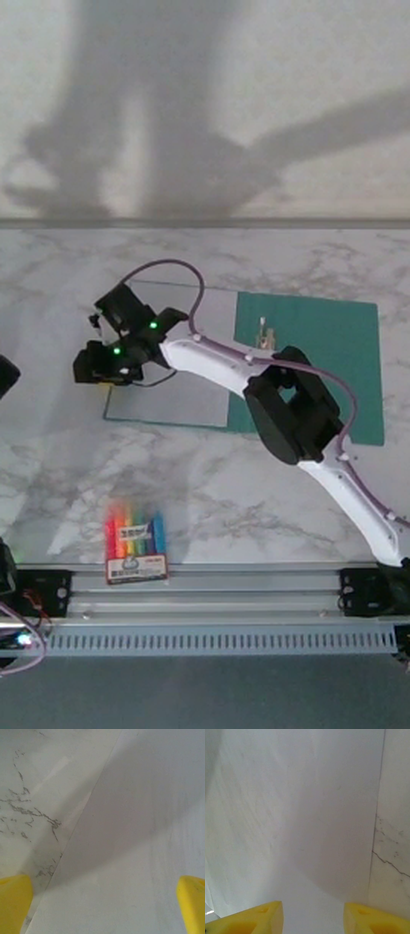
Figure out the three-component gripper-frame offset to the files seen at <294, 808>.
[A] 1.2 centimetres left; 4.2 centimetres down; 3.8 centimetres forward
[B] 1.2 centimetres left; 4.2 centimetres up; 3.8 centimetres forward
B
